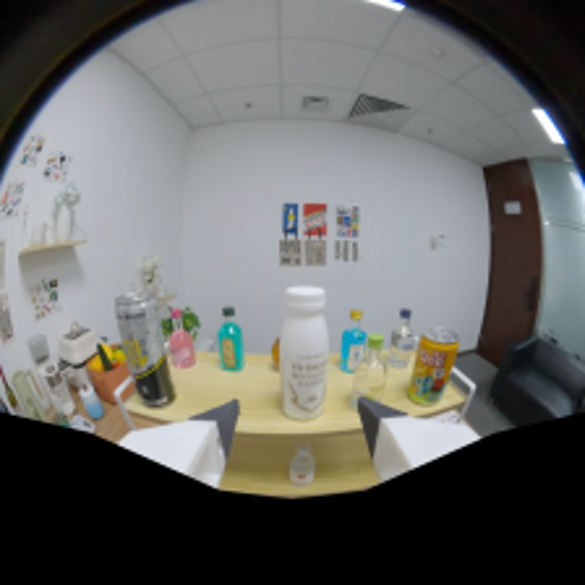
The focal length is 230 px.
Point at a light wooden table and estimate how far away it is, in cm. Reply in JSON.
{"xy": [249, 398], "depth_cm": 27.4}
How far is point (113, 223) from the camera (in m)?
0.950
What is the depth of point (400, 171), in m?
1.871
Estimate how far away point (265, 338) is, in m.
2.166
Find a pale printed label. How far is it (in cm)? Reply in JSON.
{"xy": [306, 382], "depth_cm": 22.2}
